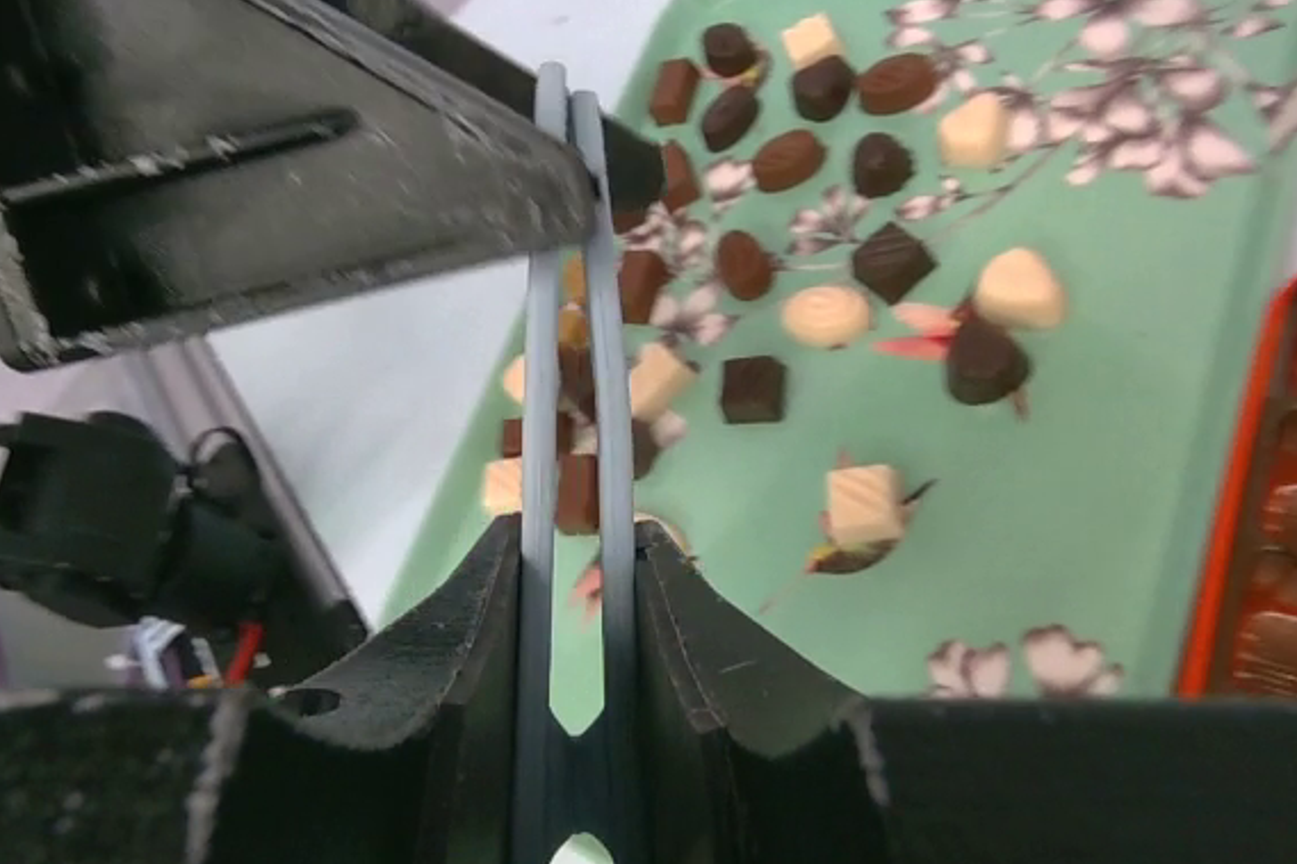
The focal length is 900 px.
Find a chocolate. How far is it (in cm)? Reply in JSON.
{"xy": [892, 261], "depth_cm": 36.8}
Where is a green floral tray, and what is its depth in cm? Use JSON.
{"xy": [1136, 35], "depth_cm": 37.1}
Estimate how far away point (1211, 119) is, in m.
0.342
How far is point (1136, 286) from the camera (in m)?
0.330
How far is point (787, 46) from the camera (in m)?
0.449
